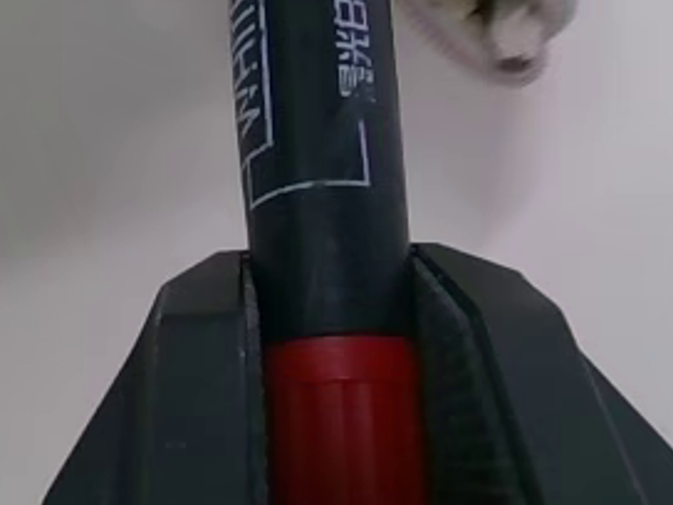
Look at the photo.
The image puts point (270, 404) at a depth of three inches.
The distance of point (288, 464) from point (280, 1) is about two inches.
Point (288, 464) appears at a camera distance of three inches.
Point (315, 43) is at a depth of four inches.
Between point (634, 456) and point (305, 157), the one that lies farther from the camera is point (305, 157).
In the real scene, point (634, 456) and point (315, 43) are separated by two inches, point to point.
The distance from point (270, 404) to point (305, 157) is one inch.
